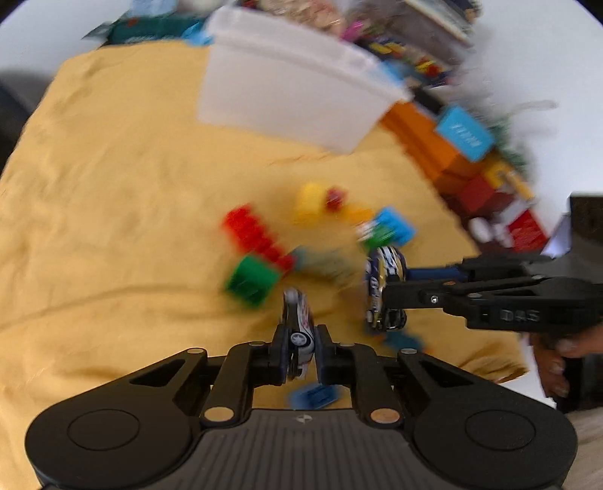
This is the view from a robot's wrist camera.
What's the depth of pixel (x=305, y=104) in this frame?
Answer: 31cm
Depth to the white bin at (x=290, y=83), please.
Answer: 28cm
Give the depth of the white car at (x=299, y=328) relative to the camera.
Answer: 14cm
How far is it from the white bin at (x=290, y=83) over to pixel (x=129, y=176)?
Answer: 21cm
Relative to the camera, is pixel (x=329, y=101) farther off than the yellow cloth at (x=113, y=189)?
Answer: yes
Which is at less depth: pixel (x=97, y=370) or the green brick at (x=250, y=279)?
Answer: pixel (x=97, y=370)
